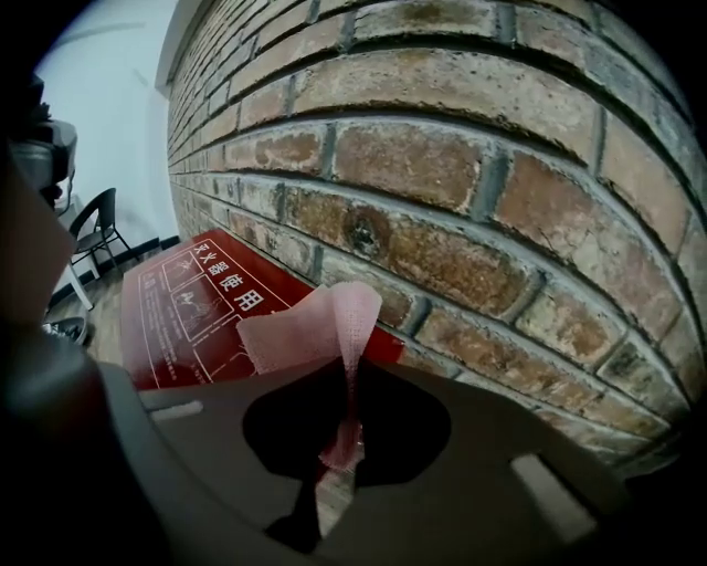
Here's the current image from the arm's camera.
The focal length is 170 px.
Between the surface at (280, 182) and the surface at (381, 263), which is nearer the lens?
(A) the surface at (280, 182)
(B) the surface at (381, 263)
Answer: B
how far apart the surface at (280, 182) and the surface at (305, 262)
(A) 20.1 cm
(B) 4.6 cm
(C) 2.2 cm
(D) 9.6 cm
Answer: D
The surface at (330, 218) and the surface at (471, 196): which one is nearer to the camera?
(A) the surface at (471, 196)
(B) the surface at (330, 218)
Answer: A
